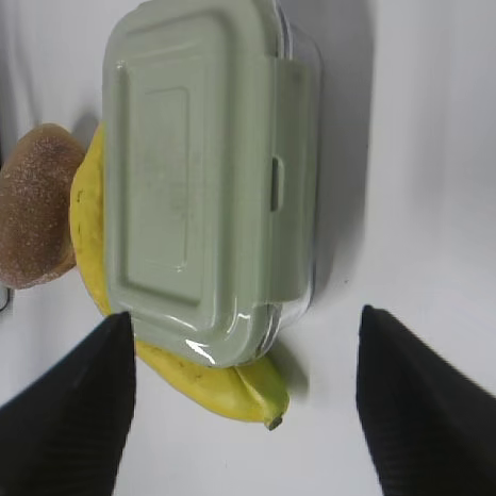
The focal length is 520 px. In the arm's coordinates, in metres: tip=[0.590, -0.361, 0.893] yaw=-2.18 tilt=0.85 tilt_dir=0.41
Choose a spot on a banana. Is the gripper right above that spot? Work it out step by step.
Banana: at (208, 387)
Spot straight below the gripper: (431, 298)
Offset right in the image ≈ -0.092 m
Offset up in the image ≈ -0.046 m
Image right, in the arm's axes = (cos(yaw), sin(yaw)) = (cos(-2.18), sin(-2.18)) = (-0.572, -0.820)
Image up, in the arm's axes = (-sin(yaw), cos(yaw)) = (0.820, -0.572)
Move = offset right * image right + offset up * image up = -0.092 * (-0.572, -0.820) + (-0.046) * (0.820, -0.572) = (0.015, 0.102) m
Target = tip + move = (0.590, -0.361) + (0.015, 0.102) = (0.605, -0.259) m
Length of the move = sqrt(0.015^2 + 0.102^2) = 0.103 m
Lined up (within 0.02 m)? 0.103 >= 0.02, so no
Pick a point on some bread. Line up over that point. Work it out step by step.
Bread: at (34, 219)
Spot straight below the gripper: (431, 298)
Offset right in the image ≈ -0.228 m
Offset up in the image ≈ 0.032 m
Image right, in the arm's axes = (cos(yaw), sin(yaw)) = (cos(-2.18), sin(-2.18)) = (-0.572, -0.820)
Image up, in the arm's axes = (-sin(yaw), cos(yaw)) = (0.820, -0.572)
Move = offset right * image right + offset up * image up = -0.228 * (-0.572, -0.820) + 0.032 * (0.820, -0.572) = (0.157, 0.169) m
Target = tip + move = (0.590, -0.361) + (0.157, 0.169) = (0.747, -0.192) m
Length of the move = sqrt(0.157^2 + 0.169^2) = 0.231 m
Lined up before moving (within 0.02 m)? 0.231 >= 0.02, so no
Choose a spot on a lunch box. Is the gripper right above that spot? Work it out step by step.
Lunch box: at (204, 181)
Spot straight below the gripper: (431, 298)
Offset right in the image ≈ -0.059 m
Offset up in the image ≈ 0.044 m
Image right, in the arm's axes = (cos(yaw), sin(yaw)) = (cos(-2.18), sin(-2.18)) = (-0.572, -0.820)
Image up, in the arm's axes = (-sin(yaw), cos(yaw)) = (0.820, -0.572)
Move = offset right * image right + offset up * image up = -0.059 * (-0.572, -0.820) + 0.044 * (0.820, -0.572) = (0.070, 0.023) m
Target = tip + move = (0.590, -0.361) + (0.070, 0.023) = (0.660, -0.338) m
Length of the move = sqrt(0.070^2 + 0.023^2) = 0.074 m
Lined up (within 0.02 m)? 0.074 >= 0.02, so no
